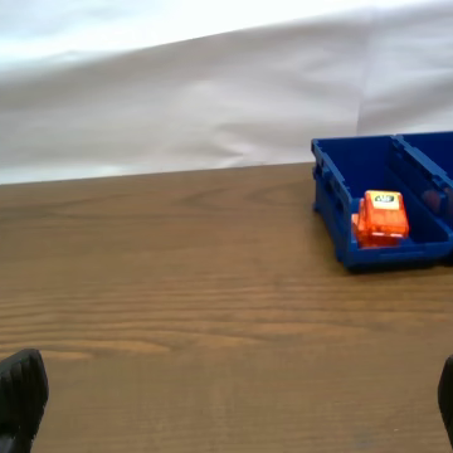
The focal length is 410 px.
### Is the gripper going to be short of the tray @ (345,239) even after moving 12cm in the direction it points?
a. Yes b. No
a.

### How far ahead, along the approach direction, is the orange candy from the gripper fingers?
a. 29.7cm b. 99.8cm c. 182.9cm d. 54.4cm
a.

### Would you say the orange candy is left or right of the gripper?
a. right b. left
a.

### For alignment with the tray, would you move the gripper left or right?
a. left b. right
b.

